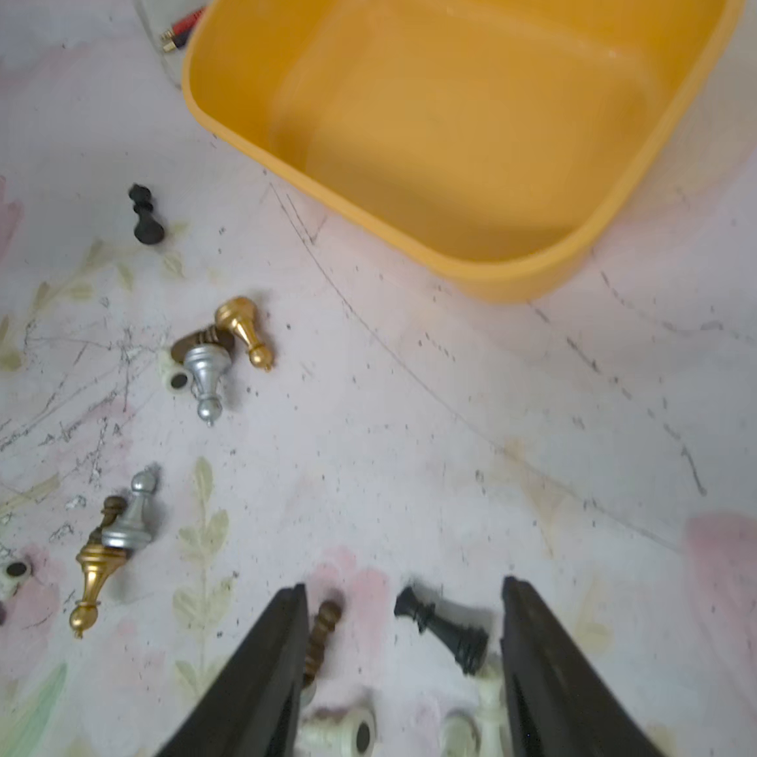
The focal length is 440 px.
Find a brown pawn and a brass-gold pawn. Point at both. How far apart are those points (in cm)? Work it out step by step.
Brown pawn: pixel (328, 612), depth ≈ 20.9 cm
Brass-gold pawn: pixel (237, 313), depth ≈ 25.2 cm
Offset across the image ≈ 14.9 cm
Depth offset = 25.2 − 20.9 = 4.3 cm
Distance = √(offset across the image² + depth offset²) = √(14.9² + 4.3²) = 15.5 cm
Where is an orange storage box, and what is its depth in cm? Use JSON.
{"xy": [472, 109], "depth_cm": 24.7}
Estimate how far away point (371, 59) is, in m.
0.278
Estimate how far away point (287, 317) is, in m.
0.262
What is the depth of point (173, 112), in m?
0.336
